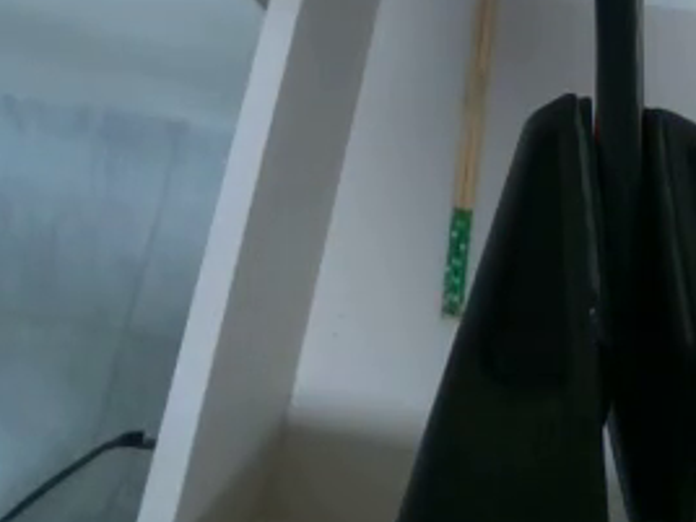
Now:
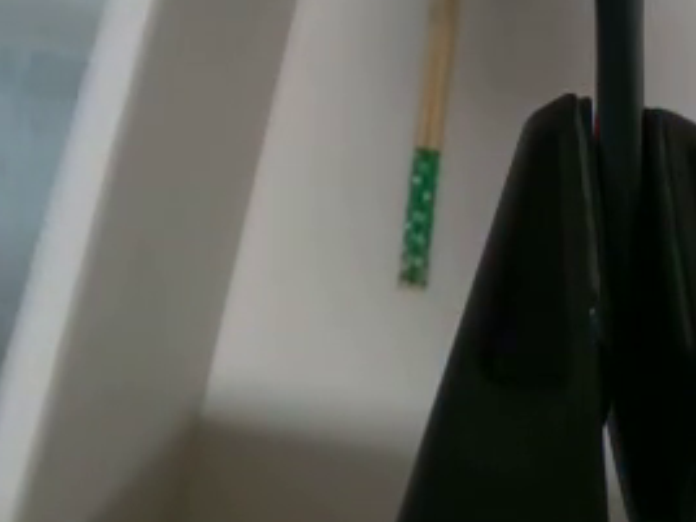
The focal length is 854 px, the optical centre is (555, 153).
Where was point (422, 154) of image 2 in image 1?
[458, 213]
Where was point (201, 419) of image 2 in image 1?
[288, 419]
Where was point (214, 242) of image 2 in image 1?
[300, 283]
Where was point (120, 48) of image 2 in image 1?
[251, 147]
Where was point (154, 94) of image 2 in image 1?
[271, 178]
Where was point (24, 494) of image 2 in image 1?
[189, 466]
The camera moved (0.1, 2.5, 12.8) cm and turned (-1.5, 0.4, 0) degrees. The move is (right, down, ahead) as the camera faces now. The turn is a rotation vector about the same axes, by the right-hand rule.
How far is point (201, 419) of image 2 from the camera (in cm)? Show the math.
Same point in image 1: (288, 419)
Lens distortion: small
Without the rotation = (288, 419) rotated by (1.5, -0.4, 0) degrees = (284, 395)
Parallax in x = 284 - 201 = 83 px
Pixels from centre = 284 - 555 = -271 px
Depth = (focal length × move right - pixels from centre × move ahead) / parallax = (854 × 0.1 - (-271) × 12.8) / 83 = (85.4 - (-3468.8)) / 83 = 3554.2 / 83 = 42.8 cm
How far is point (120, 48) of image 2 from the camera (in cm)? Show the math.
Same point in image 1: (251, 147)
Lens distortion: small
Without the rotation = (251, 147) rotated by (1.5, -0.4, 0) degrees = (244, 125)
Parallax in x = 244 - 120 = 124 px
Pixels from centre = 244 - 555 = -311 px
Depth = (focal length × move right - pixels from centre × move ahead) / parallax = (854 × 0.1 - (-311) × 12.8) / 124 = (85.4 - (-3980.8)) / 124 = 4066.2 / 124 = 32.8 cm
